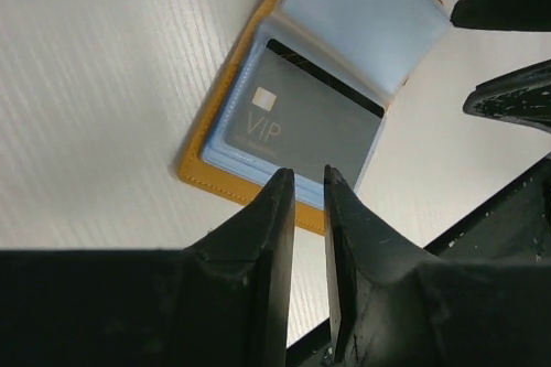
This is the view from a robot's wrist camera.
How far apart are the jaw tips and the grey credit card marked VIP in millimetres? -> about 73 millimeters
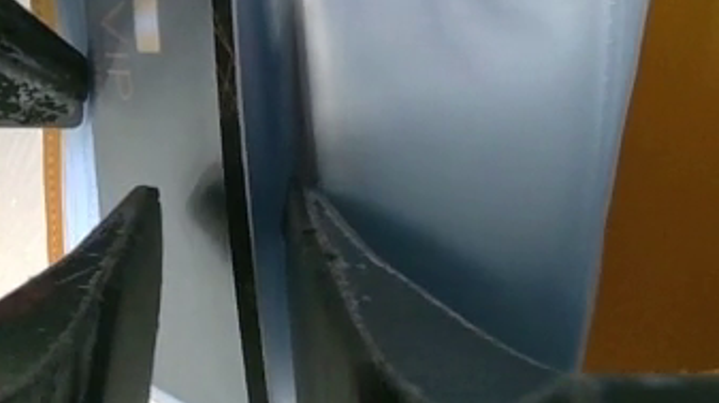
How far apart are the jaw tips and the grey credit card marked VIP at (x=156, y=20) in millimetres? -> about 35 millimeters
